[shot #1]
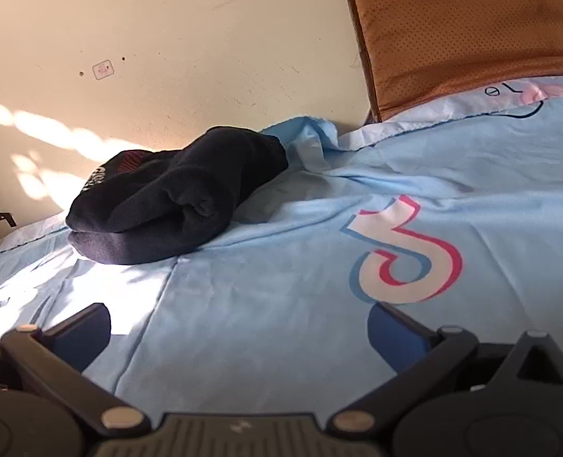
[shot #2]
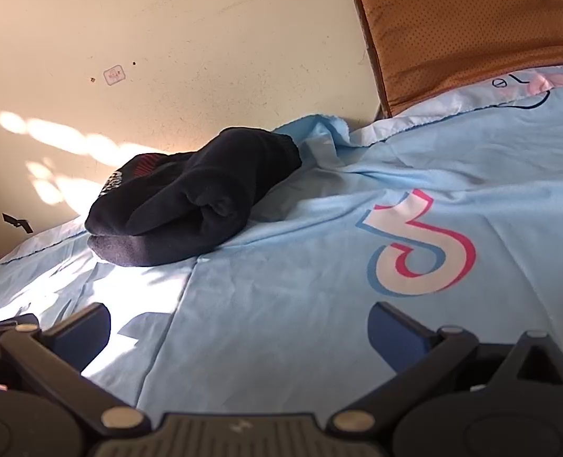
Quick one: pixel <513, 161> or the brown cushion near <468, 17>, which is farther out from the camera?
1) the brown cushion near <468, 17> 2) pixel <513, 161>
1)

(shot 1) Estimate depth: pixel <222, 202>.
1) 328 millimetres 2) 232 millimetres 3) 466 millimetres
1)

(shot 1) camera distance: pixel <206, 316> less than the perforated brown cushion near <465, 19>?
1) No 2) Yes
2)

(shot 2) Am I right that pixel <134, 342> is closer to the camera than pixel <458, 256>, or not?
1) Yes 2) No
2)

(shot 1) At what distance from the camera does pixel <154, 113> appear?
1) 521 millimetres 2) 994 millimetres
1)

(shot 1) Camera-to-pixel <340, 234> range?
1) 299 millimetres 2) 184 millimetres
1)

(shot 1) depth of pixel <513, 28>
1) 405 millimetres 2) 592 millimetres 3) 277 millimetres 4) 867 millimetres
1)

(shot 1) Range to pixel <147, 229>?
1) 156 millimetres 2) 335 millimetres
2)

